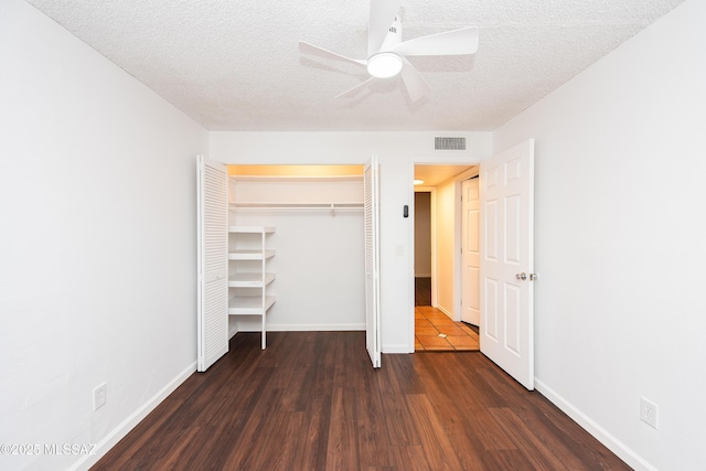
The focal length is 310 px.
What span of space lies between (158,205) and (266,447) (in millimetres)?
1941

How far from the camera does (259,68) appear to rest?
2119 millimetres

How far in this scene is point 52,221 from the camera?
1.57m

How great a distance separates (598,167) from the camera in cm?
201

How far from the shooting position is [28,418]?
1440mm

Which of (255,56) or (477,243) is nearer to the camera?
(255,56)

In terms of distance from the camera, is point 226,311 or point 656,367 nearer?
point 656,367

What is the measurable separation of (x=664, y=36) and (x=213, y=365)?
410 centimetres

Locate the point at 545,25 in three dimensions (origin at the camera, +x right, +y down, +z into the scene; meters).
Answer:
(1.05, -1.14, 1.67)

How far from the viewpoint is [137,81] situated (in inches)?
87.7

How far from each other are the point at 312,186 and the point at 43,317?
3026 mm

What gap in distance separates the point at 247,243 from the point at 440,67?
310 centimetres

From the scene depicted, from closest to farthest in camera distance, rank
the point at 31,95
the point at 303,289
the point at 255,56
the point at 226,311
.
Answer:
the point at 31,95
the point at 255,56
the point at 226,311
the point at 303,289

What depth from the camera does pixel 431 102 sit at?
2635 mm

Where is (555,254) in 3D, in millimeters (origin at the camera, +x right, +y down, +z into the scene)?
(1596, 148, 2412)

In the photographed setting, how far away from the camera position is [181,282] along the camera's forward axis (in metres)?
2.76

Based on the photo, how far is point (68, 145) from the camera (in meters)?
1.67

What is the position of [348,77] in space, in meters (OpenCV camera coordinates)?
(-0.04, -1.15, 2.23)

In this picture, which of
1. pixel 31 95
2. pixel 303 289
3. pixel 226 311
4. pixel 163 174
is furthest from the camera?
pixel 303 289

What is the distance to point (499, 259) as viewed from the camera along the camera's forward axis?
9.79 ft

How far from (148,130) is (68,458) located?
2.12m

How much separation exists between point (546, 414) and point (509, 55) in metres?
2.52

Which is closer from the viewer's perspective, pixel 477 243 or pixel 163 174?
pixel 163 174
